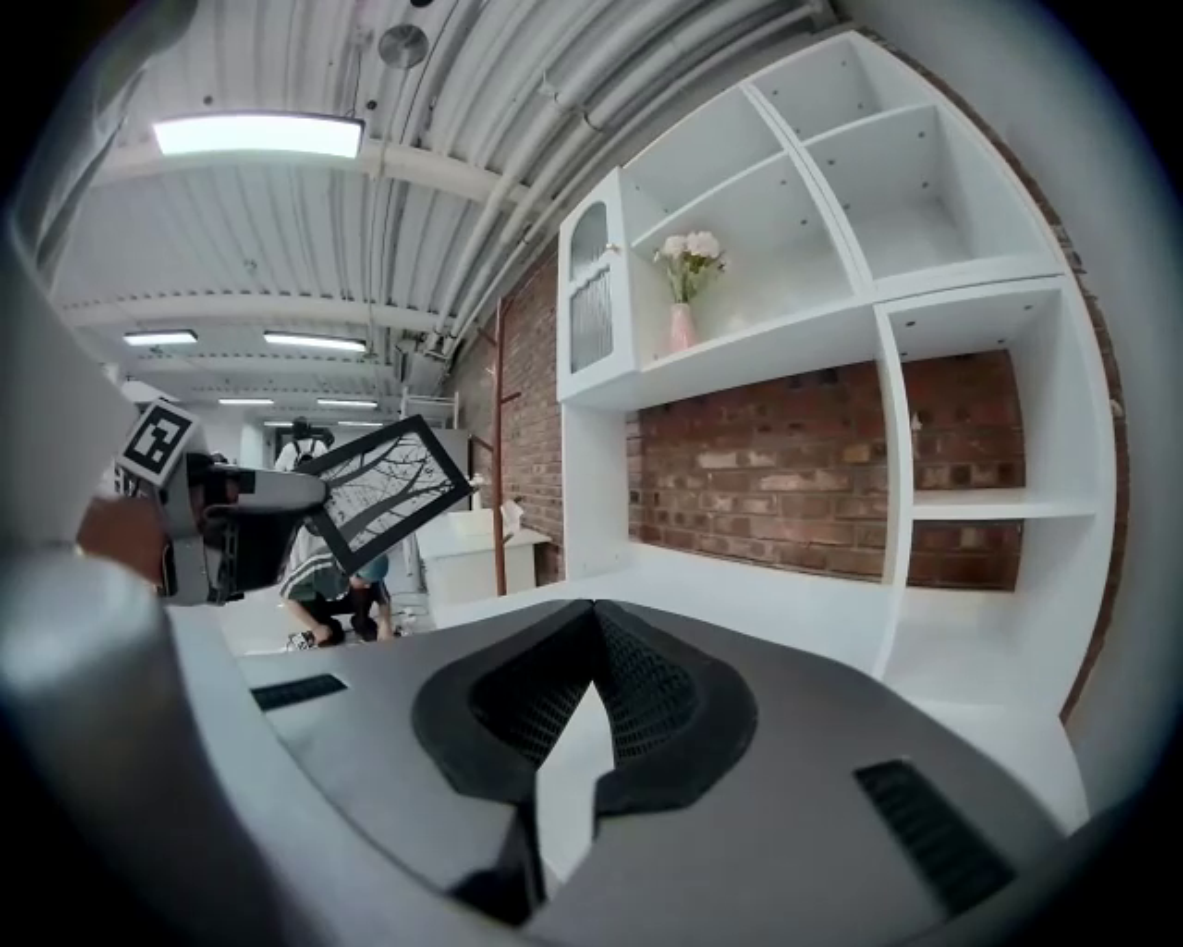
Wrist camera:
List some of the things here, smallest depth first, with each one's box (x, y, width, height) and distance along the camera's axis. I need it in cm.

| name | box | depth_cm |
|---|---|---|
| white flower bouquet | [654, 231, 71, 72] | 47.7 |
| pink vase | [669, 303, 28, 50] | 52.2 |
| white cabinet | [416, 510, 133, 106] | 115.3 |

